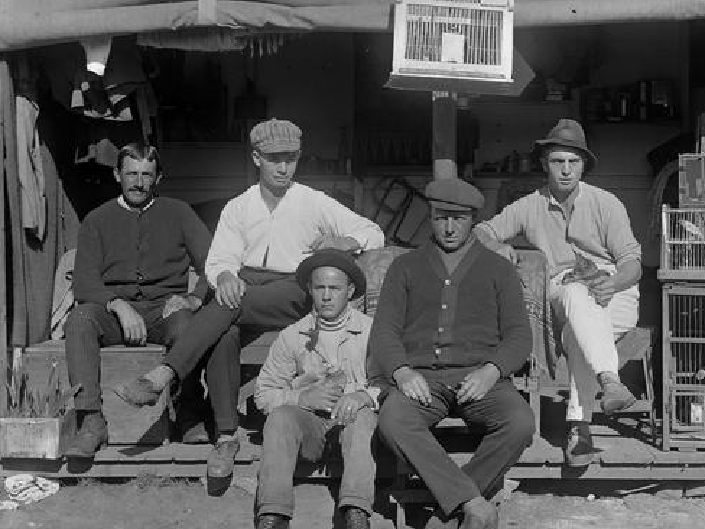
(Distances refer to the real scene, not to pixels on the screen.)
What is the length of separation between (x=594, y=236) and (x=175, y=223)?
8.27ft

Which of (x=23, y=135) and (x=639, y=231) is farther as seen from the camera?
(x=639, y=231)

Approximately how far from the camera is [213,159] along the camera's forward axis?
8.95m

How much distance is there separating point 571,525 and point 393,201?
12.2 ft

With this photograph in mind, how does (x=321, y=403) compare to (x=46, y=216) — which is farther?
(x=46, y=216)

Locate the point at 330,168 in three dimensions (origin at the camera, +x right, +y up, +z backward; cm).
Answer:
(-18, 77, -890)

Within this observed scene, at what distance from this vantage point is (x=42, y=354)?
21.6ft

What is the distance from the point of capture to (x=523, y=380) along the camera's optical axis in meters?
6.09

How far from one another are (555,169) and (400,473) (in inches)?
80.3

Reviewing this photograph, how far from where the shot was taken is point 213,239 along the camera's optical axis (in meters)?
6.84

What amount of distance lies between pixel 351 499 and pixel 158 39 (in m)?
2.86

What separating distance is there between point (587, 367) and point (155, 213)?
9.03 ft

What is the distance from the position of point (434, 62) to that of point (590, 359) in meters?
1.86

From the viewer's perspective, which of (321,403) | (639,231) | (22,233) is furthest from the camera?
(639,231)

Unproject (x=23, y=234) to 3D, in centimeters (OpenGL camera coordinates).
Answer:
(-198, 18, -680)

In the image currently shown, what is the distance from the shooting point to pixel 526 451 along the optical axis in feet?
19.9

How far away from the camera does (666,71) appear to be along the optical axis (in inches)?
343

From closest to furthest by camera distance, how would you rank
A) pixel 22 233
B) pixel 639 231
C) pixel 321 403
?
pixel 321 403 → pixel 22 233 → pixel 639 231

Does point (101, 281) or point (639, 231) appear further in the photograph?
point (639, 231)

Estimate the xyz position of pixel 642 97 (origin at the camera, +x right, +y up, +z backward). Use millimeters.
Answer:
(2242, 1292, -8567)

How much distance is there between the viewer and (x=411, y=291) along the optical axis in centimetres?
583

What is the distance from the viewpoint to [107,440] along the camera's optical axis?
6.33 m

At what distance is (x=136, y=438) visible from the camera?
6.31 meters
